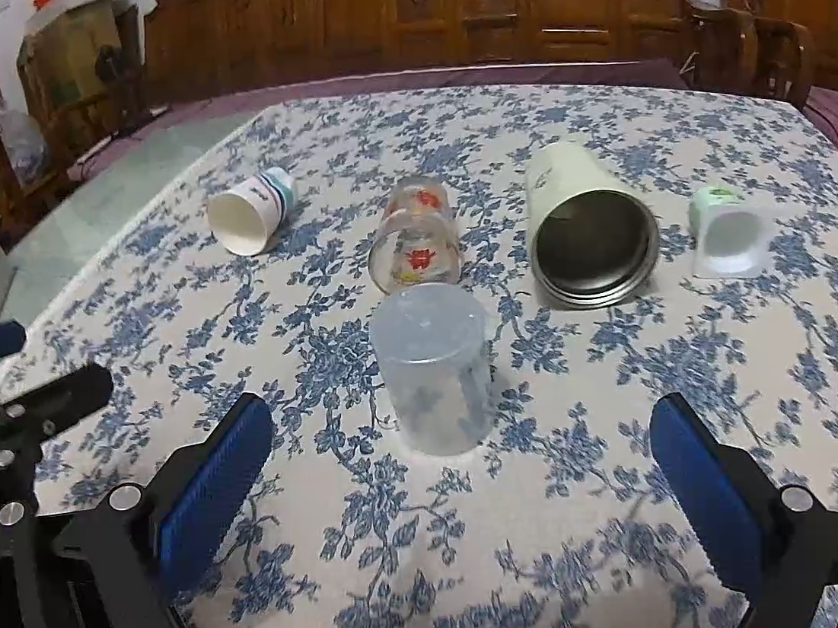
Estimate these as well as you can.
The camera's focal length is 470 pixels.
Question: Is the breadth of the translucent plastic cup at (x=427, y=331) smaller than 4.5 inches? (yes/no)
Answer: Yes.

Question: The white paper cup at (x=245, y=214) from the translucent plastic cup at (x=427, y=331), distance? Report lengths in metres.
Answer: 0.283 metres.

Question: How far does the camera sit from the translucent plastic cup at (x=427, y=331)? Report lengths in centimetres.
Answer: 21.7 centimetres.

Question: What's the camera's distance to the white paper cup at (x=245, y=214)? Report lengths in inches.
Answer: 16.2 inches.

